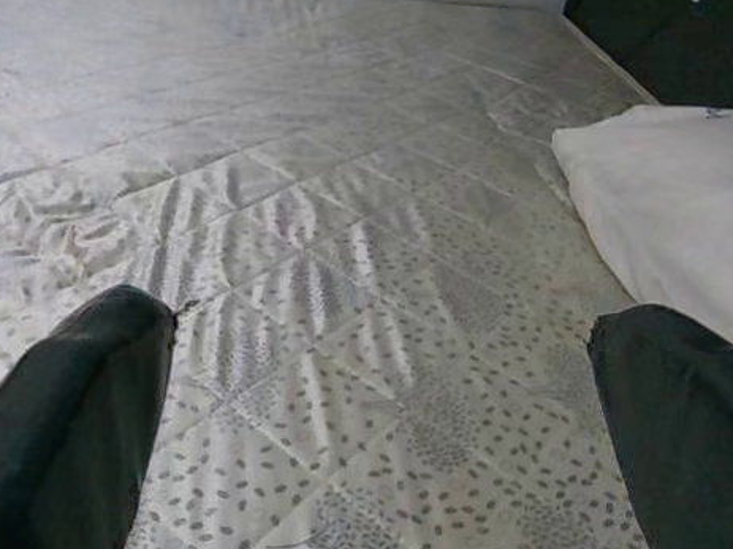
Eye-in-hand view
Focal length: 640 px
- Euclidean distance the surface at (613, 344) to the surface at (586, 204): 69.9 centimeters
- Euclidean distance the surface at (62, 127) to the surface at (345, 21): 64.1 centimeters
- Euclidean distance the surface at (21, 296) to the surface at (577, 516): 48.1 centimeters
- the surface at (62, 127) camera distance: 77.3 centimeters
